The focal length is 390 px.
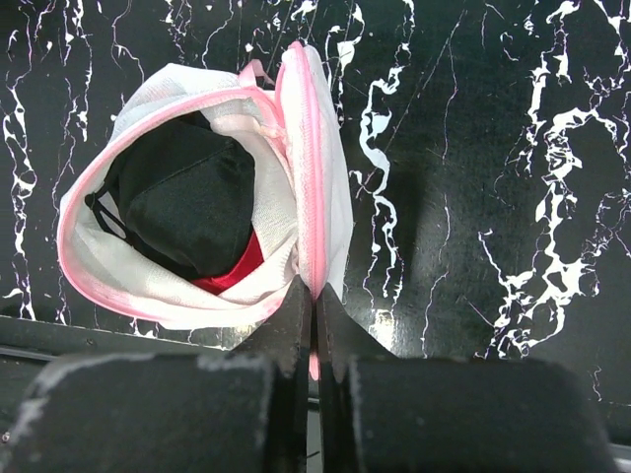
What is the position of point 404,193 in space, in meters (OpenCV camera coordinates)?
(0.067, -0.037, 0.303)

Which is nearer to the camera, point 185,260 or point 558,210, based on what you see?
point 185,260

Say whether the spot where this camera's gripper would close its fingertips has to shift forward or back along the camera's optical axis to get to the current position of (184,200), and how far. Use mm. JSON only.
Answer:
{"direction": "forward", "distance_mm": 69}

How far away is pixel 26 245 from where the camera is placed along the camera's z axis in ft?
1.20

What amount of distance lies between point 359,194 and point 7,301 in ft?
1.18

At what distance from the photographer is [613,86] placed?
0.893 feet

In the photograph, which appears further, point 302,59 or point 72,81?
point 72,81

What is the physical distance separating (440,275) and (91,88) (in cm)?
34.3

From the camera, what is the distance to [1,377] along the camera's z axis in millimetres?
381

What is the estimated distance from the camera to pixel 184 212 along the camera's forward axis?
0.22 metres

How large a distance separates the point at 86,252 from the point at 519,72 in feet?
1.05

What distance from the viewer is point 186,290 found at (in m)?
0.23

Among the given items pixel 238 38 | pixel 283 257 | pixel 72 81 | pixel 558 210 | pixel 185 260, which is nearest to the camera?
pixel 283 257

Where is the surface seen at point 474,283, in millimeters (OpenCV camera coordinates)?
(121, 33, 300)

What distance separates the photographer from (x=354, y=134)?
1.003 feet

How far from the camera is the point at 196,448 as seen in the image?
0.03 meters

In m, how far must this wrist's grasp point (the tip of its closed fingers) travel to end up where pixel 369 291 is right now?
0.17

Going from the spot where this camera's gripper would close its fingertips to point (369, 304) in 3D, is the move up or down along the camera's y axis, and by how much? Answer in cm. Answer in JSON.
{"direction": "down", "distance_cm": 3.2}

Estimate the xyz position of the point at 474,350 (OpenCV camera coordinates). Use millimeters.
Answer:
(123, 87, 304)

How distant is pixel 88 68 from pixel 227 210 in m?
0.24

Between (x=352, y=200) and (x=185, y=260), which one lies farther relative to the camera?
(x=352, y=200)

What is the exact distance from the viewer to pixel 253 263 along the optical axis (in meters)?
0.23

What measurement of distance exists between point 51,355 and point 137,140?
0.927ft

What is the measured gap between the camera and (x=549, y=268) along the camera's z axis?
28.9 cm

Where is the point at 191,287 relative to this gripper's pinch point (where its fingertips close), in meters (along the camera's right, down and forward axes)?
(-0.075, 0.009, 0.083)

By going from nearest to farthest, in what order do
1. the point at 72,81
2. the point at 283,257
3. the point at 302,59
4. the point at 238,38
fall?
the point at 302,59, the point at 283,257, the point at 238,38, the point at 72,81

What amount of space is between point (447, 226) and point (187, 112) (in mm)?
202
